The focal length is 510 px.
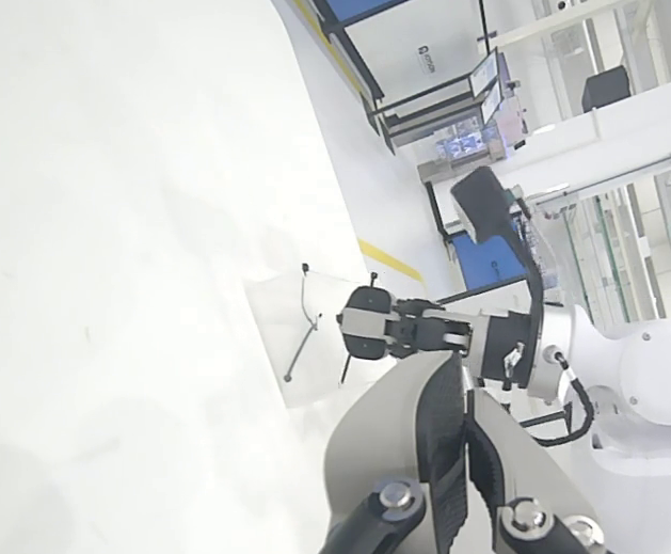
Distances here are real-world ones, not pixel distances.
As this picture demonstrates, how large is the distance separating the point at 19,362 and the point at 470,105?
13.273 ft

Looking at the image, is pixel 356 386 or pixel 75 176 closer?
pixel 75 176

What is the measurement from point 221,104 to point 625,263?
501.0cm

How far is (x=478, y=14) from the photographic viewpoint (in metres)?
3.423

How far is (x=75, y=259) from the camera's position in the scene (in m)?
0.259

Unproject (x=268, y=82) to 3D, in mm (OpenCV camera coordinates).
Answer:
(-55, -182, 563)

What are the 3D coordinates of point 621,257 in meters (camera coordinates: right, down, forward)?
(2.884, -0.266, 4.503)

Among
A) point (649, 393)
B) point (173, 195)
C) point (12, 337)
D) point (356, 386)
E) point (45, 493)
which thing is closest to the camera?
point (45, 493)

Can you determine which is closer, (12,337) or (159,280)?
(12,337)

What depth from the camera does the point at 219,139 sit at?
42.7 cm

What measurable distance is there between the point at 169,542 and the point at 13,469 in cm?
7.0

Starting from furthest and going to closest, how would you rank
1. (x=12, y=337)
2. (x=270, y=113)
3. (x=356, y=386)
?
(x=270, y=113) → (x=356, y=386) → (x=12, y=337)

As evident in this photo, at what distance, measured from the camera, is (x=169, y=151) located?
36.4cm

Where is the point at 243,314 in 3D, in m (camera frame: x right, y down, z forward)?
(-0.060, 0.028, 0.356)

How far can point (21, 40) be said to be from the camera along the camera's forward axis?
11.50 inches

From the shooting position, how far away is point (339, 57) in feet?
11.762

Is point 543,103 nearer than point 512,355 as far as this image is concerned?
No

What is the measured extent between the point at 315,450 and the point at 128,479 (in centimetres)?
15.8

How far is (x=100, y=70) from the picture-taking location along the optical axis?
1.099 ft

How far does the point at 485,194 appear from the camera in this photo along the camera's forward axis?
329 millimetres

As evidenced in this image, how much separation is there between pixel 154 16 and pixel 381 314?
0.244m

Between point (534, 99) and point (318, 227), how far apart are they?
16.590 ft

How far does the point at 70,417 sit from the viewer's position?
21.7 centimetres
